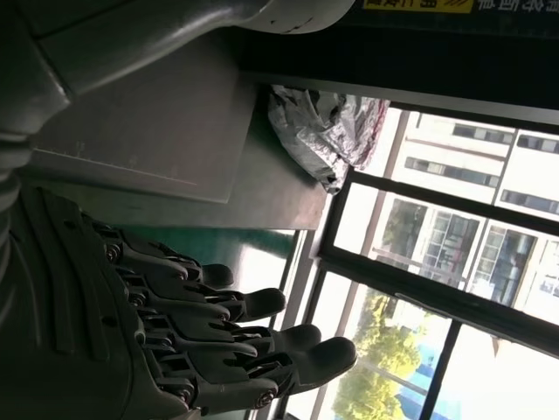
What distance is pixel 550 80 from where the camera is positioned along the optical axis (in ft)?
0.967

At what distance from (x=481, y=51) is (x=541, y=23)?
4.4 centimetres

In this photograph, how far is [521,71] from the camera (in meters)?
0.304

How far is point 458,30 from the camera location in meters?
0.327

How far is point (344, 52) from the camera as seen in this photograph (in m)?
0.373

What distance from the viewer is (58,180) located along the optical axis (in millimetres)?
294

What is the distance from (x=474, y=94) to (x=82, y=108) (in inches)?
12.45

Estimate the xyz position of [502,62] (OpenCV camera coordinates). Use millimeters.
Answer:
(183, -121, 310)

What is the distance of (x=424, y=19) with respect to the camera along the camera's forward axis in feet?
1.119

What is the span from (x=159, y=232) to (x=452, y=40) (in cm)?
36.9

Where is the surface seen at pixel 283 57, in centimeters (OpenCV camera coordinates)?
(0.4, -16.3, 40.4)

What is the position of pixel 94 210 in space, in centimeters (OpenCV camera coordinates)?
(-17.8, 0.0, 35.8)

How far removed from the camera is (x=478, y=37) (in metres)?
0.320

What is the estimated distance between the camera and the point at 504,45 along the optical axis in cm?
31.1

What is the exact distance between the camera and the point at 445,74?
1.085 feet
